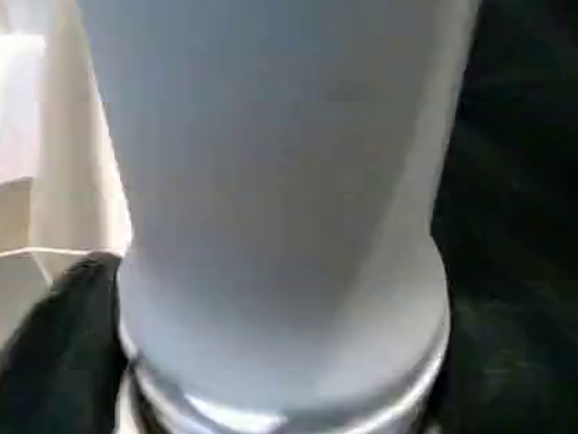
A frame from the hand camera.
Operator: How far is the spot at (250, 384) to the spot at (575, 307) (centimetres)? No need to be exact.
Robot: ~14 centimetres
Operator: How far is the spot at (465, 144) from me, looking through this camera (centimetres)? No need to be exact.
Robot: I'd estimate 23 centimetres.
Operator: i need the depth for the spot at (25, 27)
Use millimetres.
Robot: The camera is 333 millimetres from the spot at (25, 27).
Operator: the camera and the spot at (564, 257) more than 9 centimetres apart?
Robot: Yes.
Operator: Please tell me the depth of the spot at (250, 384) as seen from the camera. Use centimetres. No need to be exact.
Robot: Looks like 7 centimetres.
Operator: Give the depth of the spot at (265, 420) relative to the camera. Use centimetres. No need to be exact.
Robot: 7 centimetres or so.
